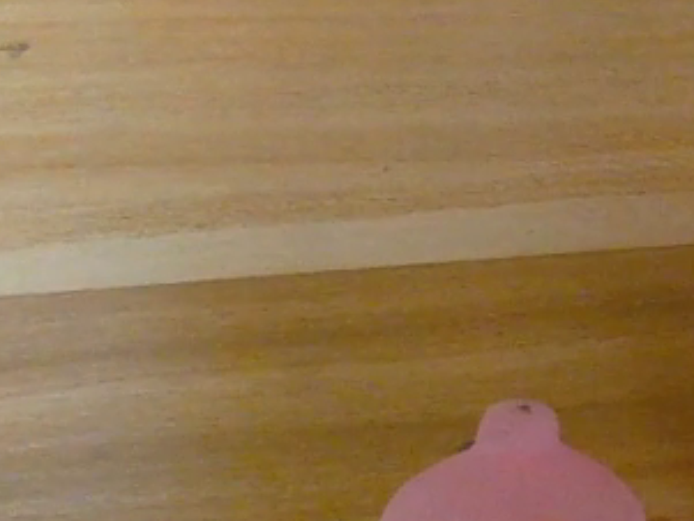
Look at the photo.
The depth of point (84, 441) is 129 mm.
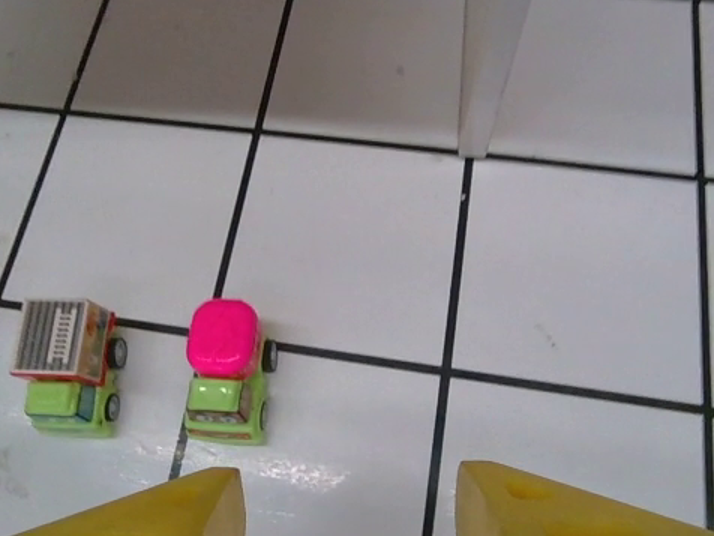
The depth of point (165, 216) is 268 mm.
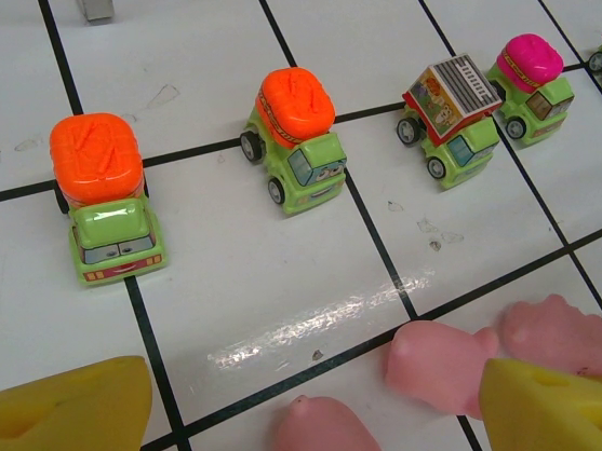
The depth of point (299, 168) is 162 mm.
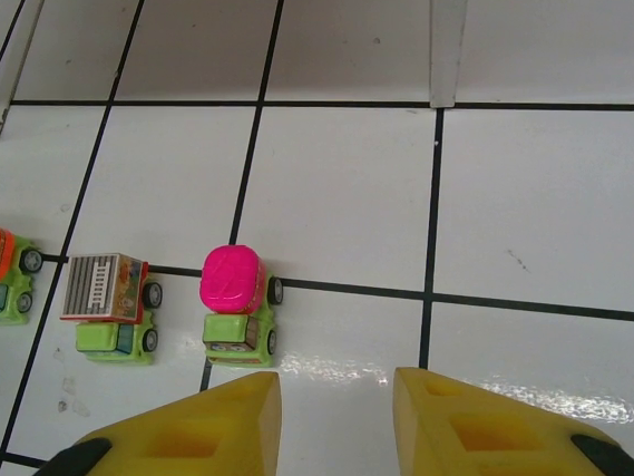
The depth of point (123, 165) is 258 mm.
